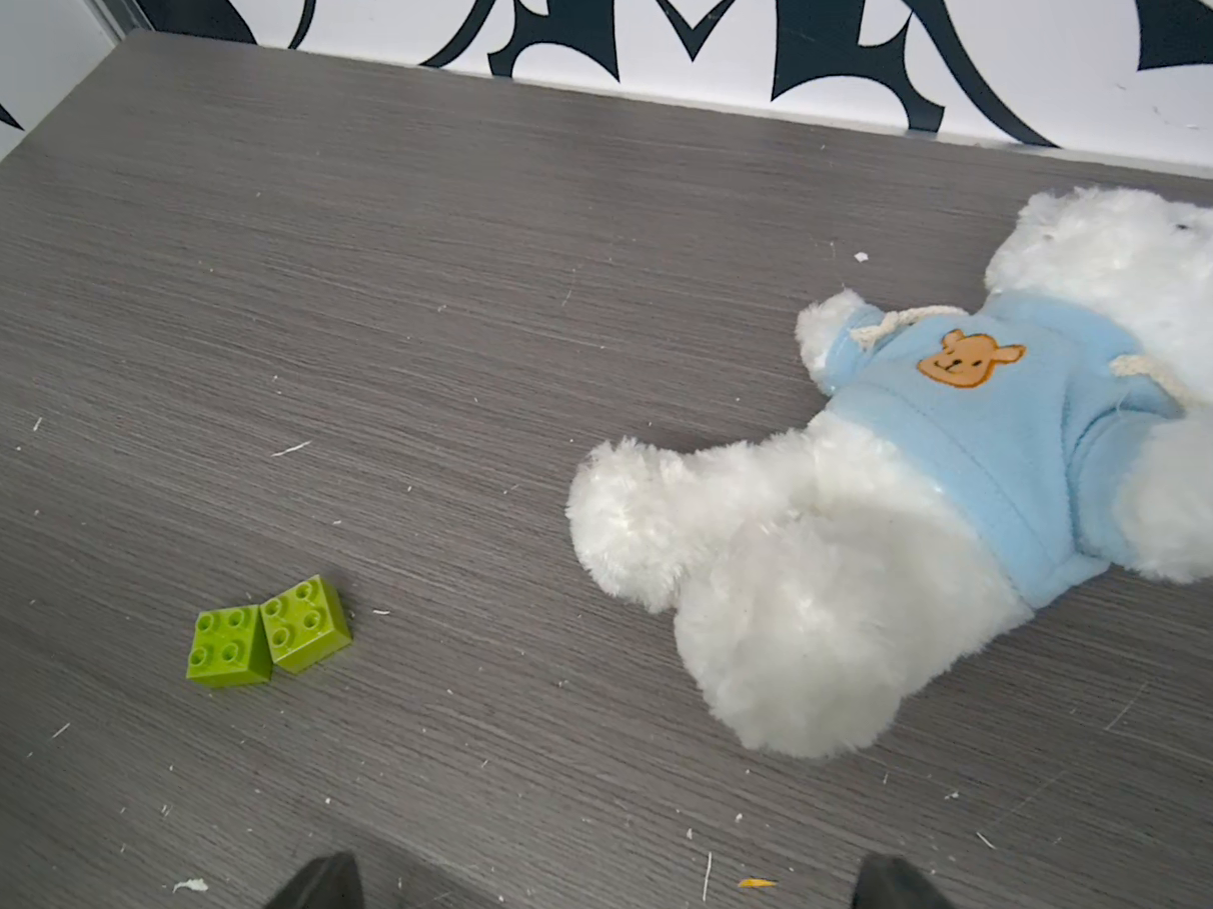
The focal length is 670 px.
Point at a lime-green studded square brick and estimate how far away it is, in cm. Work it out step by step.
Pixel: (304, 618)
Edges: (285, 591), (321, 658)
Apparent size = sqrt((321 - 285)**2 + (658 - 591)**2) = 76 px
Actual size ~ 3.6 cm
Distance from the camera = focal length * actual size / apparent size = 670 * 3.6 / 76 = 31.7 cm
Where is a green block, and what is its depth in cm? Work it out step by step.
Pixel: (230, 660)
Edges: (222, 609), (232, 685)
Apparent size = sqrt((232 - 222)**2 + (685 - 609)**2) = 77 px
Actual size ~ 3.6 cm
Distance from the camera = focal length * actual size / apparent size = 670 * 3.6 / 77 = 31.3 cm
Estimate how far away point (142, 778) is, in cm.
32.4
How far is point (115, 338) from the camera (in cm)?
47.1
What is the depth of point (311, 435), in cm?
40.5
